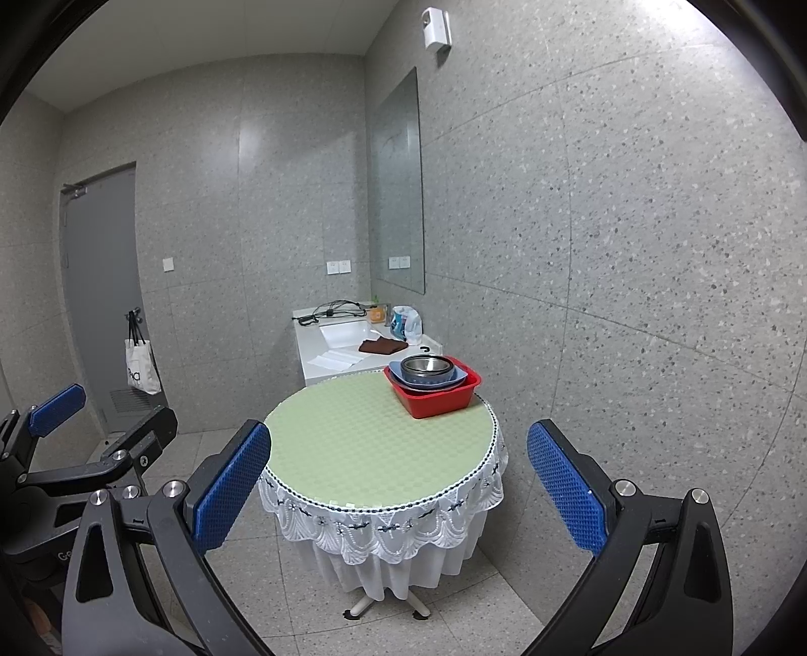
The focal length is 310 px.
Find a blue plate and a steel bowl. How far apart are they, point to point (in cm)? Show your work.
Blue plate: at (460, 374), depth: about 80.6 cm
Steel bowl: at (435, 370), depth: about 77.7 cm
Gap in the image plane: about 7.3 cm
Depth gap = 80.6 - 77.7 = 2.9 cm
Total distance = sqrt(gap in the image plane^2 + depth gap^2) = sqrt(7.3^2 + 2.9^2) = 7.9 cm
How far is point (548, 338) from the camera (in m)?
0.76
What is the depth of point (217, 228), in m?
1.78
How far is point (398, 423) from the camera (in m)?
0.74
